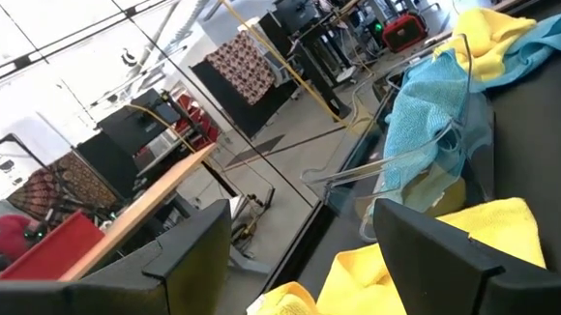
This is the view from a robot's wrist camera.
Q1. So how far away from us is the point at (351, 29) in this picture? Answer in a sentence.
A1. The depth is 3.85 m.

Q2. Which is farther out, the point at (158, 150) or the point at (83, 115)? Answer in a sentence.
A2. The point at (83, 115) is the more distant one.

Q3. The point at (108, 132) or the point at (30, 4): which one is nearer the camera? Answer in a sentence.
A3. The closer one is the point at (108, 132).

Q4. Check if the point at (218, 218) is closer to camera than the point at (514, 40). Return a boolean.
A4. true

